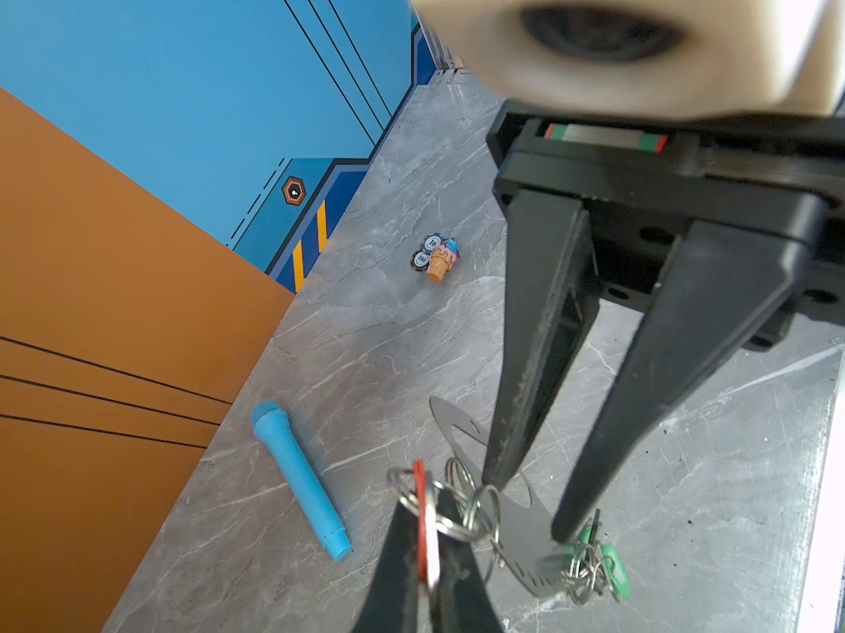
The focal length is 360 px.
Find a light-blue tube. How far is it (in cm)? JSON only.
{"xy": [297, 478], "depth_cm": 47.5}
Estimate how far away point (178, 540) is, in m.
0.546
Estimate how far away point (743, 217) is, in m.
0.075
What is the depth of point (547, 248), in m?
0.096
